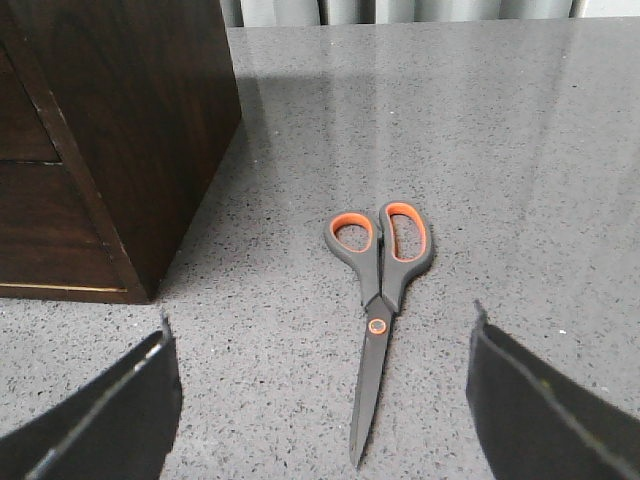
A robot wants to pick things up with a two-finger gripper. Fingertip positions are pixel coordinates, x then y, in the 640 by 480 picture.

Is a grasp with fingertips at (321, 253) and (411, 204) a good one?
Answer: Yes

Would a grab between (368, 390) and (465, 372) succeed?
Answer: No

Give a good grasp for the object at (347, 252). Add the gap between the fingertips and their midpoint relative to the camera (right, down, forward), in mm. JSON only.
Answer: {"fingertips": [[334, 268], [436, 226]], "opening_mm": 84, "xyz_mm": [46, 12, 350]}

